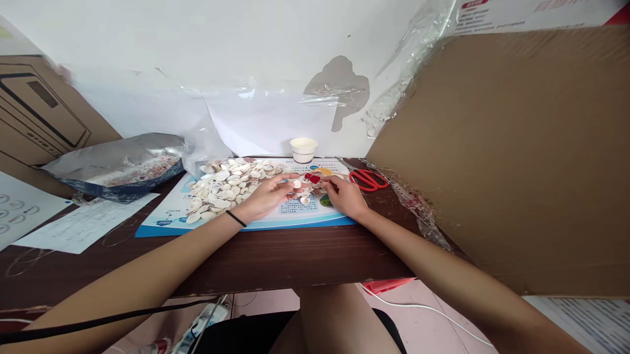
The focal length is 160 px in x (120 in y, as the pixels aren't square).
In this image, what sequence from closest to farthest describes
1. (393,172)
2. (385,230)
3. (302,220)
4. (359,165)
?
(385,230) → (302,220) → (393,172) → (359,165)

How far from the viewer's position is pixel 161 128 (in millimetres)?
385

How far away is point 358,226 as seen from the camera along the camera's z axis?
306mm

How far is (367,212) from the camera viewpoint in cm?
27.9

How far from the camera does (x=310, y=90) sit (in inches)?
13.27

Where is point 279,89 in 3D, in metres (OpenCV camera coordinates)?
(-0.070, -0.248, 0.332)

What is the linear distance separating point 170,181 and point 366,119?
1.700ft

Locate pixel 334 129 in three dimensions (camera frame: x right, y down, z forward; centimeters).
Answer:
(5.8, -17.2, 41.9)

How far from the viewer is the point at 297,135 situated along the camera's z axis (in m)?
0.423

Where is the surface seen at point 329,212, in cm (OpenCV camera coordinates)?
(3.4, 9.4, 31.9)

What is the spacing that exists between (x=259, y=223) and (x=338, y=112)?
0.366 meters

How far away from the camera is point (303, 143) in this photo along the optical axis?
408mm

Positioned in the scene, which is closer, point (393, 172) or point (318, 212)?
point (318, 212)

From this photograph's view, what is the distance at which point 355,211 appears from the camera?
0.928 ft

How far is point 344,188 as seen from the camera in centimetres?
29.5

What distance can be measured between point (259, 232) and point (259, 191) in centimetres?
9.4

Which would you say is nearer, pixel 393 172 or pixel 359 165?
pixel 393 172

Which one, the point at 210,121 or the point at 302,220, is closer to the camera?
the point at 302,220

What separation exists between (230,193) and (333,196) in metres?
0.219

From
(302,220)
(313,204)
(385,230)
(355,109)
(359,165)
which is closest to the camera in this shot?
(385,230)

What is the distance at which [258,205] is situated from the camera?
261 millimetres

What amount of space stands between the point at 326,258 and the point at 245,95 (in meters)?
0.445

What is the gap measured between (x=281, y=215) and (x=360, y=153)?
1.161 feet
